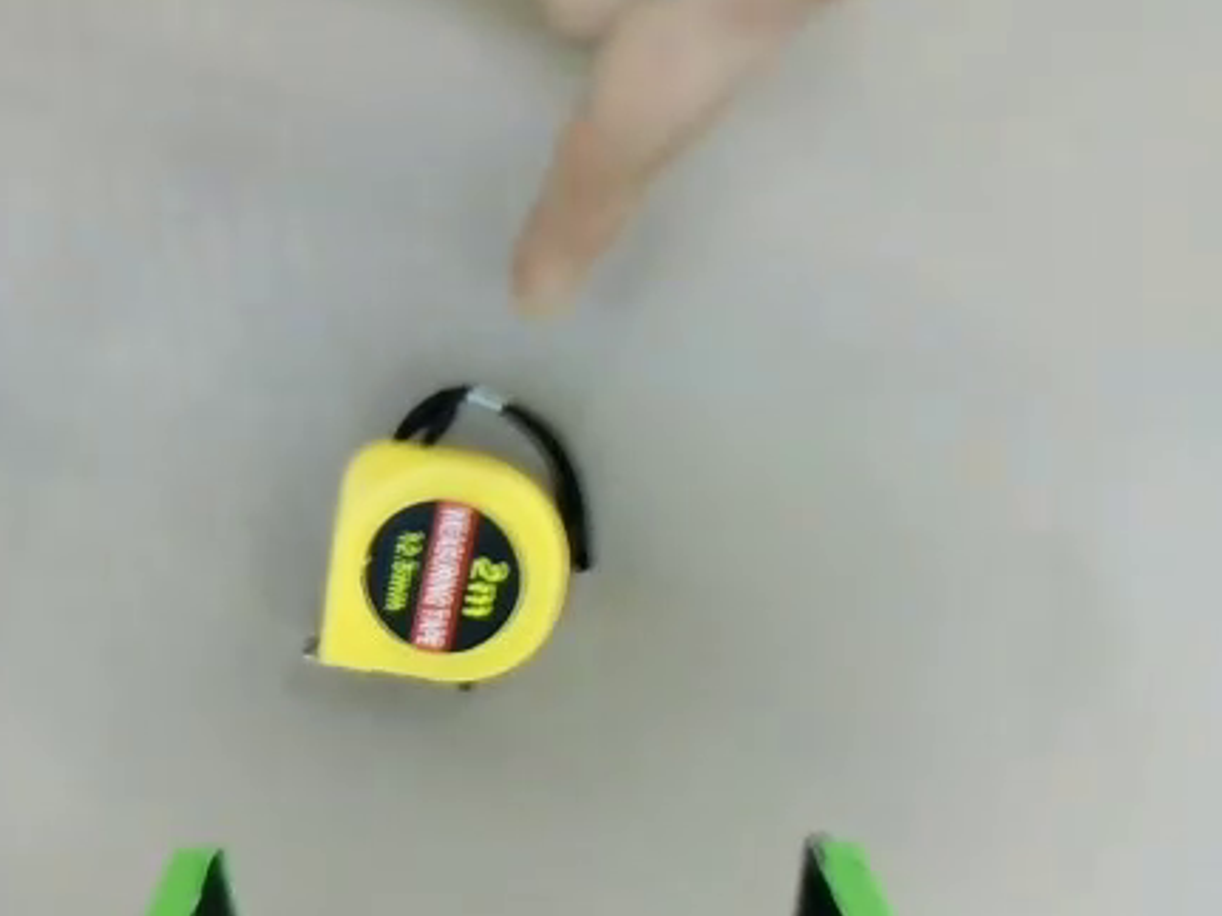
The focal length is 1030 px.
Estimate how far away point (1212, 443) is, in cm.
26.6
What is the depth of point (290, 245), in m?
0.25
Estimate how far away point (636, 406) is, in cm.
26.1
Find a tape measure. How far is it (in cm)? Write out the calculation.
Pixel: (460, 551)
Edge pixels: (435, 683), (491, 393)
Size in the image = √((491 - 435)² + (683 - 393)²) = 295 px
True size ≈ 7.3 cm
Depth = focal length × true size / size in the image = 1030 × 7.3 / 295 = 25.5 cm
